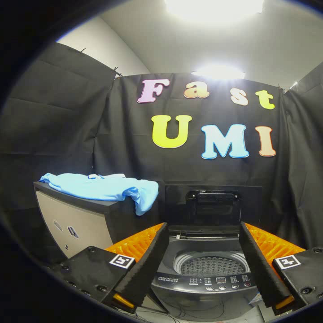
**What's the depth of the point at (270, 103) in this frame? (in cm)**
101.5 centimeters

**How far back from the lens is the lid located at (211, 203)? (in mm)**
463 millimeters

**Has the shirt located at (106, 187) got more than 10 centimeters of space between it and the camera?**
Yes

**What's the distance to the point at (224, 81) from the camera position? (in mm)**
1157 millimeters

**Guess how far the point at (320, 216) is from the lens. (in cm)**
42.5 centimeters

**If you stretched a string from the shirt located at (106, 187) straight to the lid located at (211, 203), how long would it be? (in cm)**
34.6 centimeters

